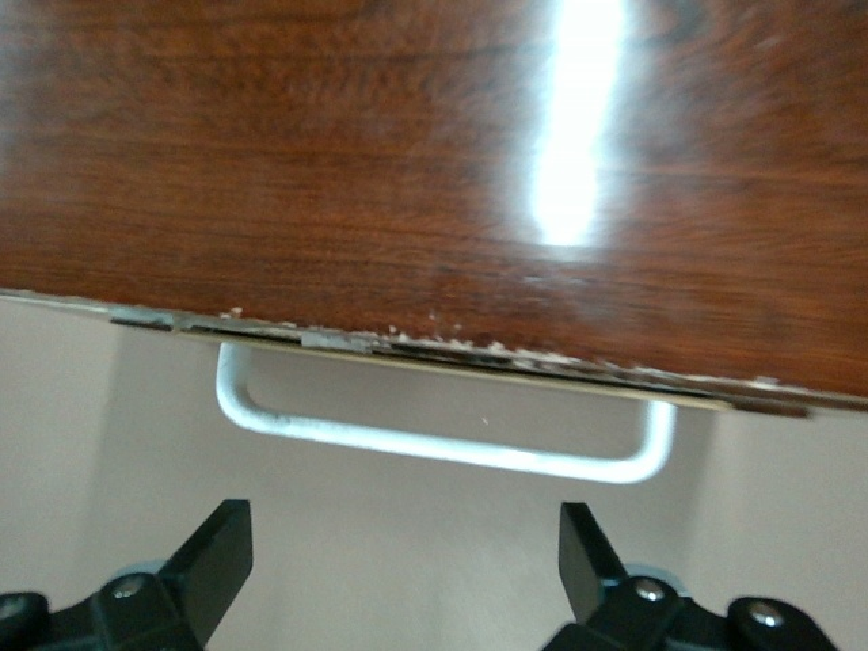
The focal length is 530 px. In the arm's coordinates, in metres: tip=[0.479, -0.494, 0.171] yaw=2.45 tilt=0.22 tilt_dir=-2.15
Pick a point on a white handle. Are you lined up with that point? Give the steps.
White handle: at (239, 407)
Where the gripper would land: (431, 462)
Error right in the picture ≈ -0.063 m
Error up in the picture ≈ 0.039 m
Picture right, in the arm's axes = (cos(yaw), sin(yaw)) = (cos(2.45), sin(2.45)) = (-0.770, 0.638)
Picture up, in the arm's axes = (-sin(yaw), cos(yaw)) = (-0.638, -0.770)
Move = error right * picture right + error up * picture up = -0.063 * (-0.770, 0.638) + 0.039 * (-0.638, -0.770) = (0.024, -0.070) m
Target = tip + move = (0.479, -0.494) + (0.024, -0.070) = (0.503, -0.564) m
Length of the move = sqrt(0.024^2 + (-0.070)^2) = 0.074 m
Lined up (within 0.02 m)? 0.074 >= 0.02, so no
